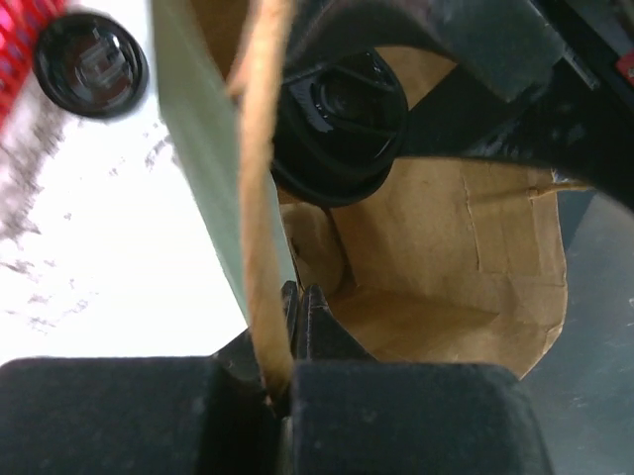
Q: closer to camera: the spot at <536, 148> or the spot at <531, 343>?
A: spot at <536, 148>
Q: Tell me how far into the scene the spot at <141, 41> sits, measured from the camera. In cm, please. Just the number.
A: 36.9
Q: The spot at <333, 353> or the spot at <546, 264>: which one is farther away from the camera?
A: spot at <546, 264>
Q: please estimate depth for the spot at <336, 182>
In cm, please. Just the number.
A: 17.0
Q: What distance is there between the spot at <536, 211> and the spot at <531, 343>? In cm, please. Just the number.
A: 6.9
